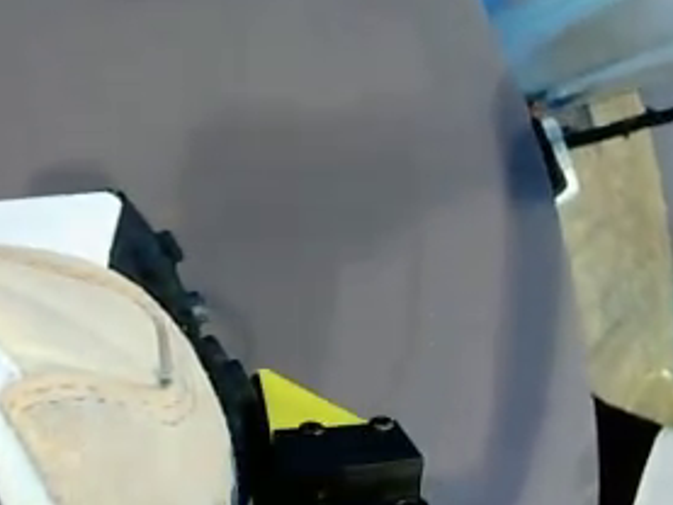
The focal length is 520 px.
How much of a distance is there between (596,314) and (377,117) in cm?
171.7

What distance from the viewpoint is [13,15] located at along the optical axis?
316 millimetres

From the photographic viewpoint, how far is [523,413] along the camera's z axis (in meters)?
0.55

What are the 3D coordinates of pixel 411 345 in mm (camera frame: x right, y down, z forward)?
(73, 88, 477)

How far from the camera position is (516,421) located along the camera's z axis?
1.798 ft

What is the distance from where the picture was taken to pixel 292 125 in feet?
1.40

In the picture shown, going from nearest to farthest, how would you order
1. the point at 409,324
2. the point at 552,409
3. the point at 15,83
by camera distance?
the point at 15,83
the point at 409,324
the point at 552,409

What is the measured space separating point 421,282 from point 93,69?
34.4 cm

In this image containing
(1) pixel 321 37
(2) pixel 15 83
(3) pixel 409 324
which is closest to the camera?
(2) pixel 15 83

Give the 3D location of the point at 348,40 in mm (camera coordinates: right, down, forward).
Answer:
(17, -196, 453)

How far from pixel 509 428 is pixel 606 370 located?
1.63 meters

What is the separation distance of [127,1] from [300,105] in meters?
0.17

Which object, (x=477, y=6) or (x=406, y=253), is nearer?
(x=406, y=253)

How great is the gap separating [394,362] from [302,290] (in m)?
0.12

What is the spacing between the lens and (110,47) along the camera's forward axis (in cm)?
35.4

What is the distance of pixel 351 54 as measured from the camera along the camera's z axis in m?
0.45

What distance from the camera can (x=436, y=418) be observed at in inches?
19.43

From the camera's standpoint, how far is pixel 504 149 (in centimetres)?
53.7

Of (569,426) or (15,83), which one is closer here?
(15,83)

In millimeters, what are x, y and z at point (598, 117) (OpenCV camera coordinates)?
(1077, -480, 1823)

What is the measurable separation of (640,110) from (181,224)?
234.0cm

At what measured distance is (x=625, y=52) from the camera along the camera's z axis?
71.0 centimetres

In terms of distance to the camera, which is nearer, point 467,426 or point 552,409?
point 467,426
